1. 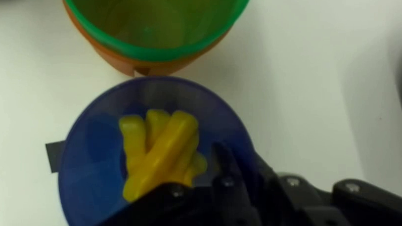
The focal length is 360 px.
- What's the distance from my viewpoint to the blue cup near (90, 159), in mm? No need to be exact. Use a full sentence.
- The z-distance from the camera to the blue cup near (90, 159) is 155 millimetres.
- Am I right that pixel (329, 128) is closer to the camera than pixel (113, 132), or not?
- no
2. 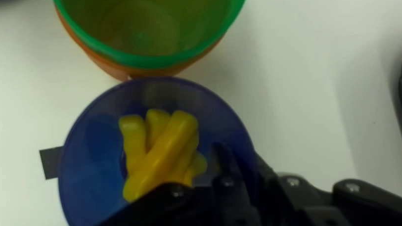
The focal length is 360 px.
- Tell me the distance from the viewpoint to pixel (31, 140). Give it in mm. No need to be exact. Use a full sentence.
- From the viewpoint of this photo, pixel (31, 140) is 204 millimetres away.
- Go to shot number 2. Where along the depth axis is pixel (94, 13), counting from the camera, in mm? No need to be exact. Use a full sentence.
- The camera's distance to pixel (94, 13) comes out to 194 millimetres.
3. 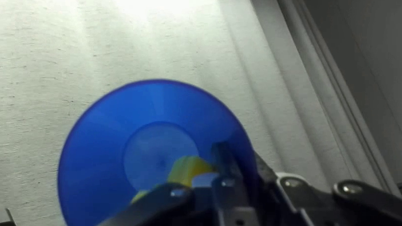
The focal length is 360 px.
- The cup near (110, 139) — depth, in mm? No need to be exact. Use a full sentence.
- The scene depth at the cup near (110, 139) is 167 millimetres.
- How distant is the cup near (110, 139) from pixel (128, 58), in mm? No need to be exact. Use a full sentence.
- The distance from pixel (128, 58) to the cup near (110, 139) is 1376 millimetres.
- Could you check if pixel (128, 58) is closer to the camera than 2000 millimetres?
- yes
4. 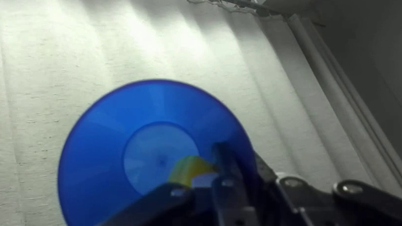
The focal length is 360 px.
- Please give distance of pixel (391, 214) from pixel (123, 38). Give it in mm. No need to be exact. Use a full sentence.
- The distance of pixel (391, 214) from pixel (123, 38) is about 1611 millimetres.
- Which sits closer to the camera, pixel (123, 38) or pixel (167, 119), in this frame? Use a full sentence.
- Between pixel (123, 38) and pixel (167, 119), the lens is nearest to pixel (167, 119).
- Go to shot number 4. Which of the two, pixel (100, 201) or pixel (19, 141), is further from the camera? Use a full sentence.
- Of pixel (100, 201) and pixel (19, 141), the more remote from the camera is pixel (19, 141).
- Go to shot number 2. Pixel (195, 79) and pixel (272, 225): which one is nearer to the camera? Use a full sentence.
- For pixel (195, 79) versus pixel (272, 225), closer to the camera is pixel (272, 225).
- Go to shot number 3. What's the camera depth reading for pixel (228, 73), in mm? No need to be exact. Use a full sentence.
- The camera is separated from pixel (228, 73) by 1855 millimetres.
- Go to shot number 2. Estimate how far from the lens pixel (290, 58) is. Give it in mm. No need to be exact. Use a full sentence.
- Relative to the camera, pixel (290, 58) sits at a depth of 242 millimetres.
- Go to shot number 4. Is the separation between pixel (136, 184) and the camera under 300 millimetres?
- yes
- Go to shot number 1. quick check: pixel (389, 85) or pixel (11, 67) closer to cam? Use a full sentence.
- In the comparison between pixel (389, 85) and pixel (11, 67), the closer to the camera is pixel (11, 67).
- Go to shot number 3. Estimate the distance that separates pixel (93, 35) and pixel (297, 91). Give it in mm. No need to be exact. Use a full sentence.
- Pixel (93, 35) and pixel (297, 91) are 1327 millimetres apart.
